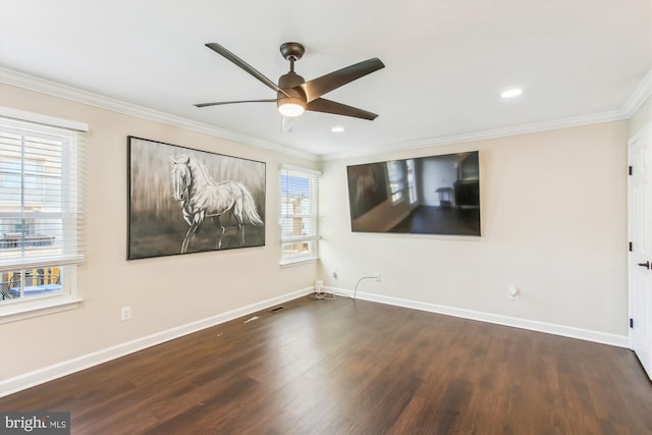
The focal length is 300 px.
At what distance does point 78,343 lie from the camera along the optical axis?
263cm

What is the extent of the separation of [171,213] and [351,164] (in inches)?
112

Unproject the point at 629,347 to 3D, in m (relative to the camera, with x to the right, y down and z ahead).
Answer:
(3.06, 1.32, 3.06)

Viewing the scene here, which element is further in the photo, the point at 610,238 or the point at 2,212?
the point at 610,238

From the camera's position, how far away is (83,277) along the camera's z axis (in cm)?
267

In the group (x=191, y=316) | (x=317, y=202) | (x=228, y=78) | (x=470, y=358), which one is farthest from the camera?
(x=317, y=202)

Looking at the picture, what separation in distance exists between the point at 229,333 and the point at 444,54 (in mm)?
3350

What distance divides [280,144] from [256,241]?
4.88 ft

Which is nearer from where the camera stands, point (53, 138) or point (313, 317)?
point (53, 138)

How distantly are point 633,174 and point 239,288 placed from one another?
4.47 meters

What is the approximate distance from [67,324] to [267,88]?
8.60 ft

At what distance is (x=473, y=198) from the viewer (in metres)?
3.84

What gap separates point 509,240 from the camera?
12.2 feet

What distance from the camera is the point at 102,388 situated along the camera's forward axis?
7.66 ft

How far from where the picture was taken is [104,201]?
9.18 feet

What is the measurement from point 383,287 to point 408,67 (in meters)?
3.32

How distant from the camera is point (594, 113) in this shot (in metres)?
3.16

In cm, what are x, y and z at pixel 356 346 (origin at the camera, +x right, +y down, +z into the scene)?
(31, 133, 310)

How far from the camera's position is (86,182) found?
268 cm

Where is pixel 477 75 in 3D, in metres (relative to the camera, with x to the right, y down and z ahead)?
(1.17, -1.09, 2.33)

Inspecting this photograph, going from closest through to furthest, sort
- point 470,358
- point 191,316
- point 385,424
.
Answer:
1. point 385,424
2. point 470,358
3. point 191,316

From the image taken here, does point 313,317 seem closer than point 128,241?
No

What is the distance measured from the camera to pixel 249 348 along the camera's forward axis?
3.03 m
